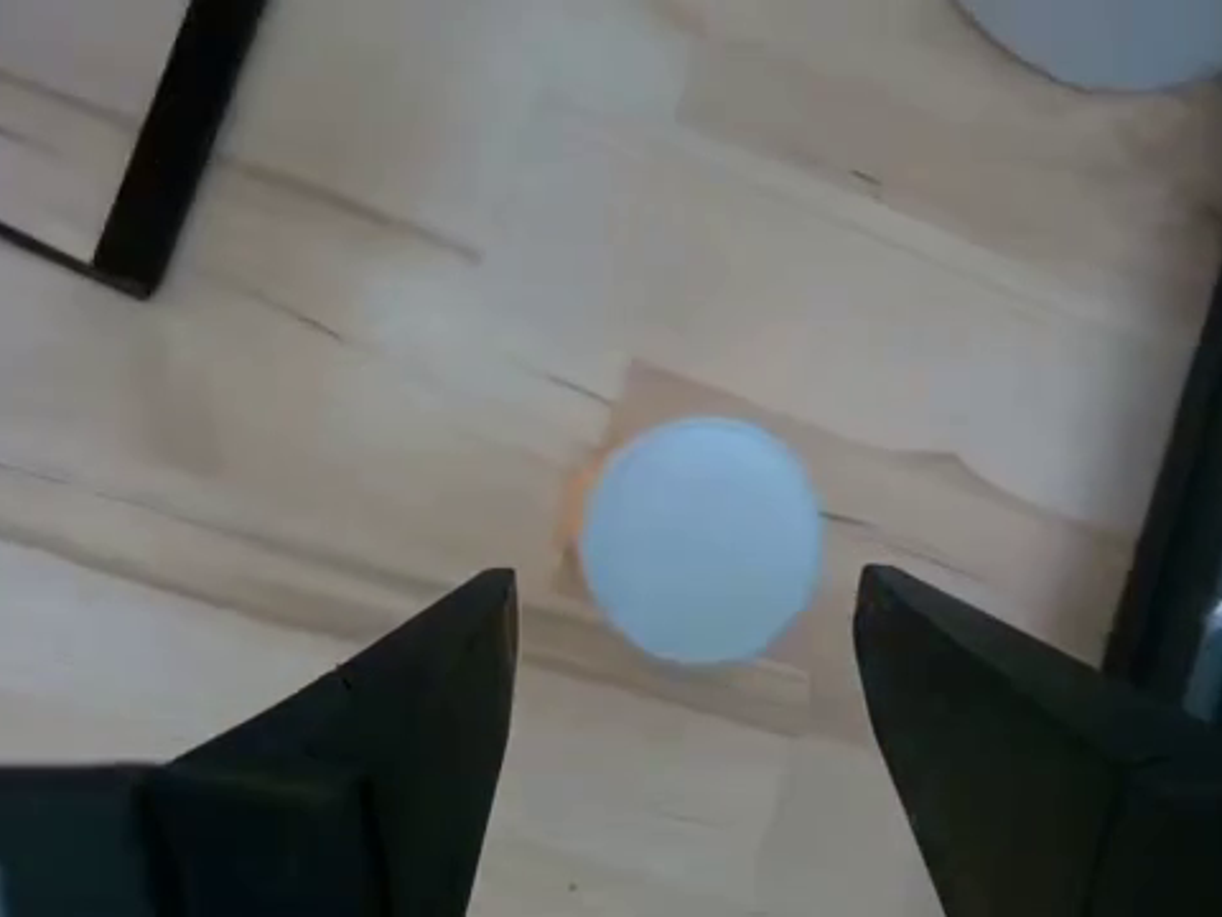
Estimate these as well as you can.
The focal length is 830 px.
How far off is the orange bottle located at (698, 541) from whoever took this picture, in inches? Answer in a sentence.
Relative to the camera, the orange bottle located at (698, 541) sits at a depth of 3.5 inches.
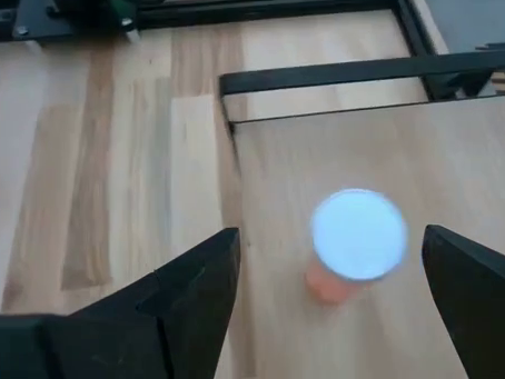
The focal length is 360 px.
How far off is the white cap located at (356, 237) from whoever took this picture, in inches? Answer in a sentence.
Relative to the camera, the white cap located at (356, 237) sits at a depth of 3.8 inches.
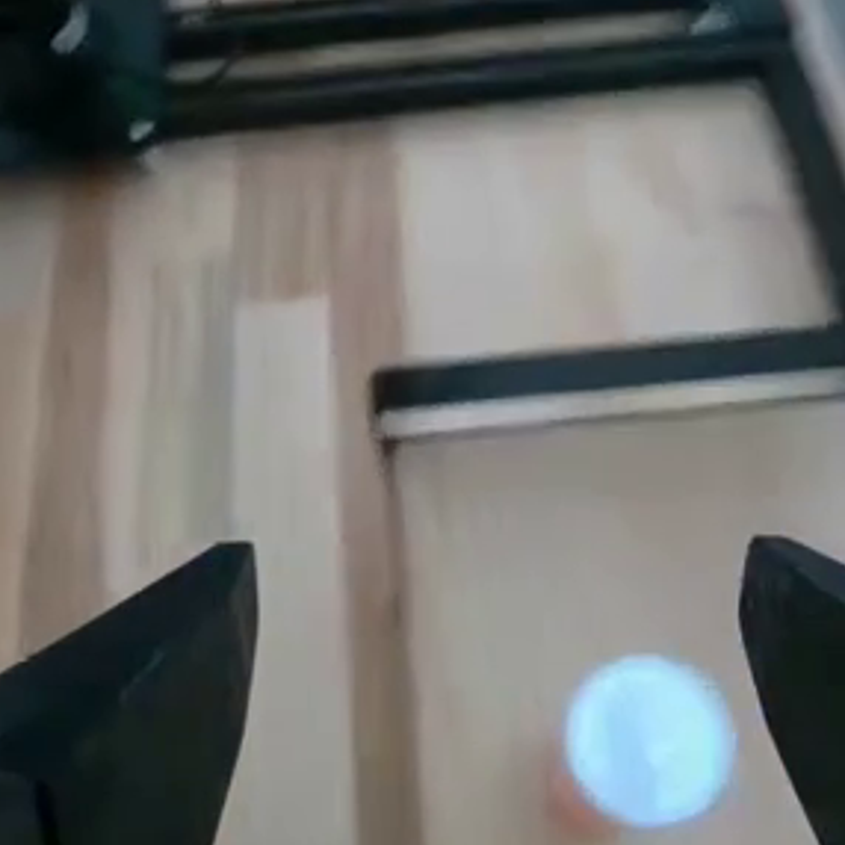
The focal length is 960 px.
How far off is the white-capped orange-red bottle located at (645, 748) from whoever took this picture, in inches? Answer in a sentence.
Relative to the camera, the white-capped orange-red bottle located at (645, 748) sits at a depth of 5.9 inches.
